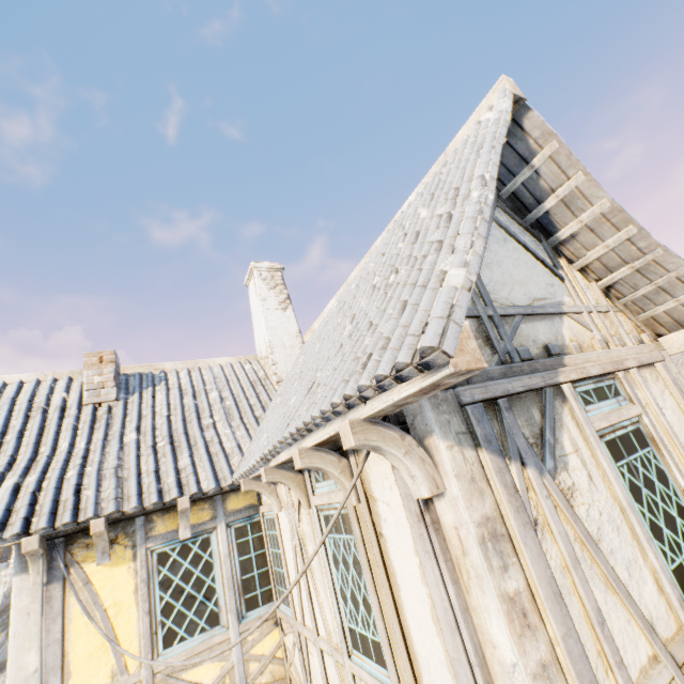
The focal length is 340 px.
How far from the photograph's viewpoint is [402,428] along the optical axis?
7.88 feet

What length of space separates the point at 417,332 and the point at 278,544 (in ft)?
15.2

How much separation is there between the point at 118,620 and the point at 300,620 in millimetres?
2397

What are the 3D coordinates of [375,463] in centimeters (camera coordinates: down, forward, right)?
(94, 265, 26)

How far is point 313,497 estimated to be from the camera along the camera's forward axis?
3668 millimetres

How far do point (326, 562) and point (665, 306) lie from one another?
504cm

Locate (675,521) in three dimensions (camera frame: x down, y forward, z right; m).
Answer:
(1.50, 2.87, 2.80)

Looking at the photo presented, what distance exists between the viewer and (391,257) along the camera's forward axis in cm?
397

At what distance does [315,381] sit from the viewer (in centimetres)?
372

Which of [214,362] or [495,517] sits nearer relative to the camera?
[495,517]

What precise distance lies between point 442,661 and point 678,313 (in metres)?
4.77

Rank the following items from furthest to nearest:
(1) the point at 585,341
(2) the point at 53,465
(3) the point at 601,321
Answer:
1. (2) the point at 53,465
2. (3) the point at 601,321
3. (1) the point at 585,341

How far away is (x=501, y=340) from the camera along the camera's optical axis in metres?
3.09

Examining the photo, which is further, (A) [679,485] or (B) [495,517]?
(A) [679,485]

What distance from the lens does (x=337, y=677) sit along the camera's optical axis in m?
3.51

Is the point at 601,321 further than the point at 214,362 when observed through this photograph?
No

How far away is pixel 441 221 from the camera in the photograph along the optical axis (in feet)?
8.95

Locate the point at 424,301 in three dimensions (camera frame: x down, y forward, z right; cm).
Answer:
(-22, 187, 45)

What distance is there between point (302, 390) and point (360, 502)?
169 centimetres

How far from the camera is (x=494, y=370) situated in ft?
9.19

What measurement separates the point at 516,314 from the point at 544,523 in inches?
72.7

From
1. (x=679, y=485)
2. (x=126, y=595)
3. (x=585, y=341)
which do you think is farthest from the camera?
(x=126, y=595)

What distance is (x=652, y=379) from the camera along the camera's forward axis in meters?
3.78
